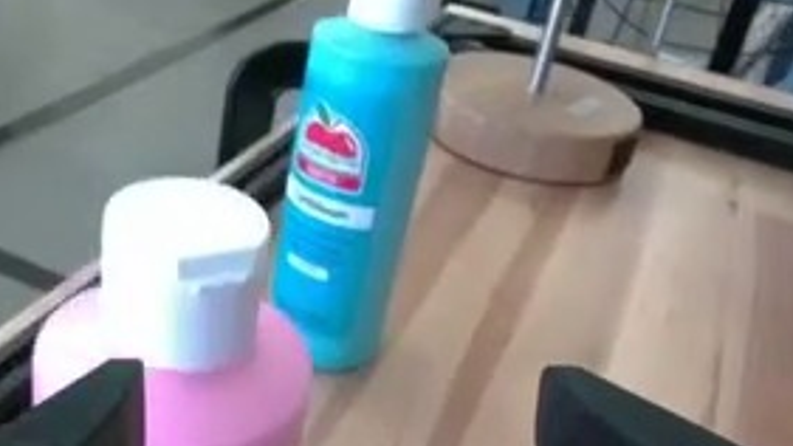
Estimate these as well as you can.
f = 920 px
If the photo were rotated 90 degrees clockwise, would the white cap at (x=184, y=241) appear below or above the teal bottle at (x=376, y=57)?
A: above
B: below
A
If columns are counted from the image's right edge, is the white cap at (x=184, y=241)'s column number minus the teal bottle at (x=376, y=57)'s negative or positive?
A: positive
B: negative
A
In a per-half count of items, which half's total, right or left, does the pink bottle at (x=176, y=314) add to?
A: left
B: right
A
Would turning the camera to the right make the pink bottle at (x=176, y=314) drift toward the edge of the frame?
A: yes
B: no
A
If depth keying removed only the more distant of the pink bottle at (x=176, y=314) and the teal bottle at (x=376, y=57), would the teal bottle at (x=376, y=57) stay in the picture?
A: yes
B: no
B
